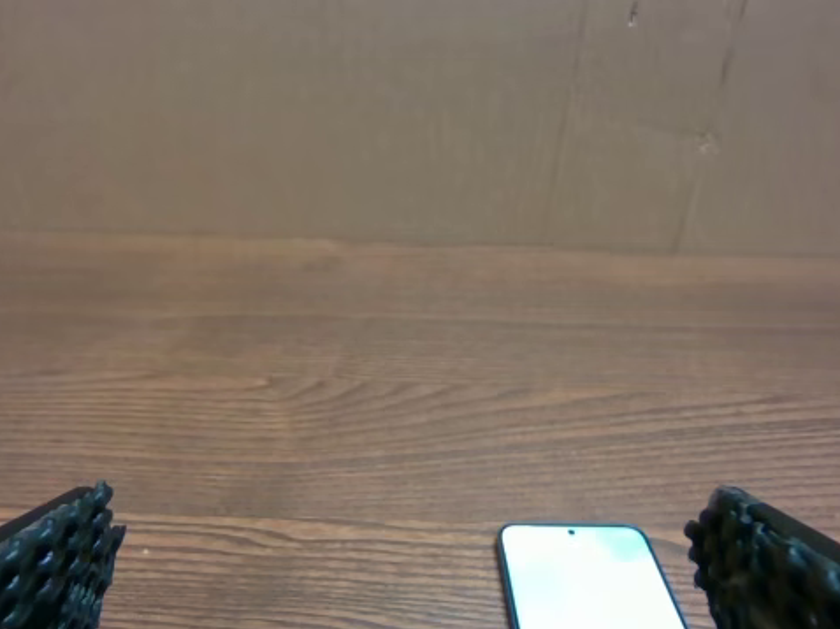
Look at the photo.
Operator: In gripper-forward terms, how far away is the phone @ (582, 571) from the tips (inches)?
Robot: 4.8
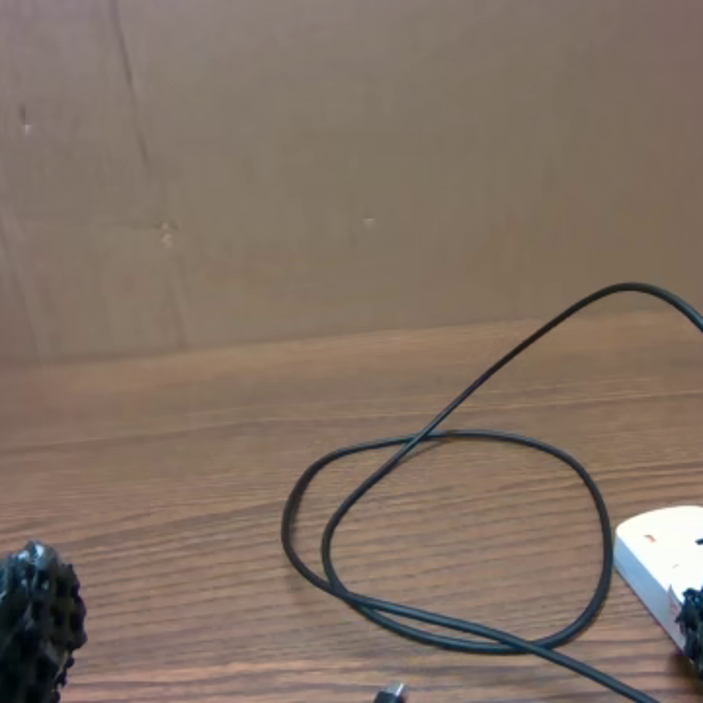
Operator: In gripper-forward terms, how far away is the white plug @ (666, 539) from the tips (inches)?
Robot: 7.0
